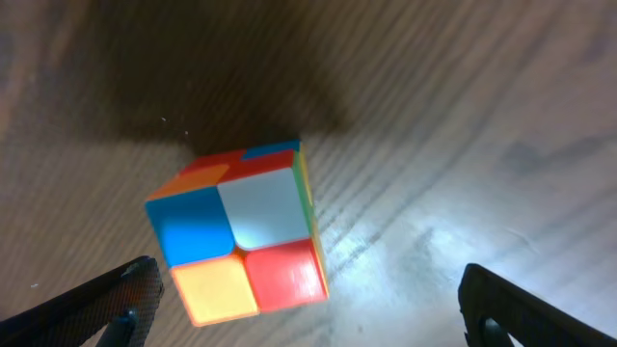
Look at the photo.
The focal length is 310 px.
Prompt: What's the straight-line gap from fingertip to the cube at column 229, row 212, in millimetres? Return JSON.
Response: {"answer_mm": 33}

